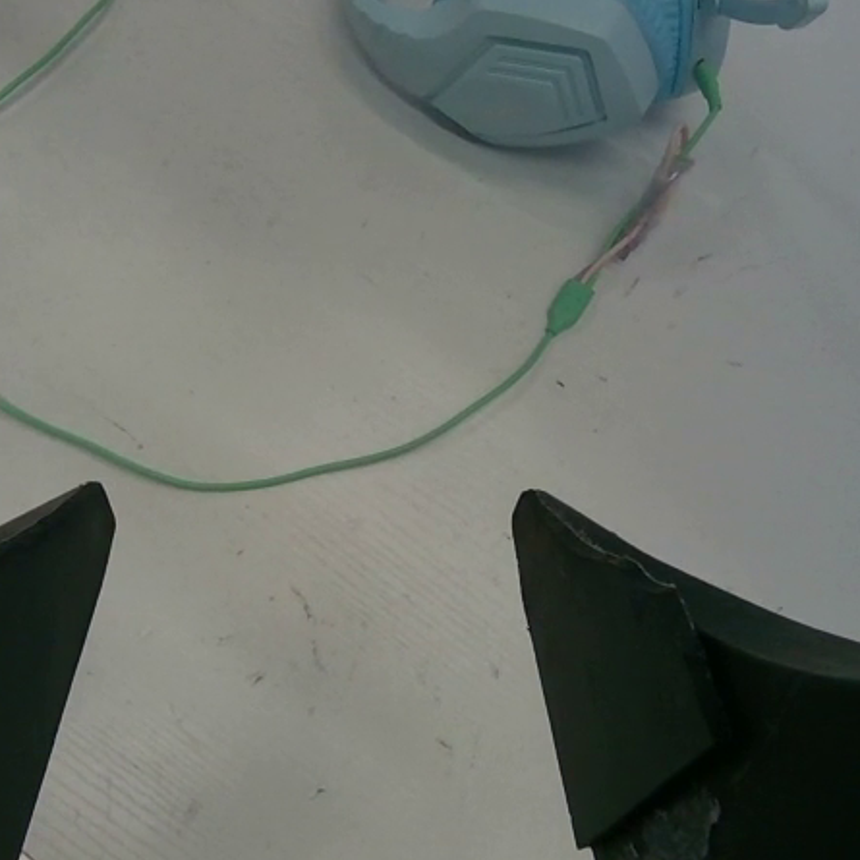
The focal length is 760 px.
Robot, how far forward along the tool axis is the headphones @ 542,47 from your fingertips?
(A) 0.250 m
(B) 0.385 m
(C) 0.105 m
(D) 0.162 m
A
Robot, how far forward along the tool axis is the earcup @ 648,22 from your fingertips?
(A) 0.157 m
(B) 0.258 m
B
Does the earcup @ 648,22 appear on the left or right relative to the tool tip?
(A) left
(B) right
B
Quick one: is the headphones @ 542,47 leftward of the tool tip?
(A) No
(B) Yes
A
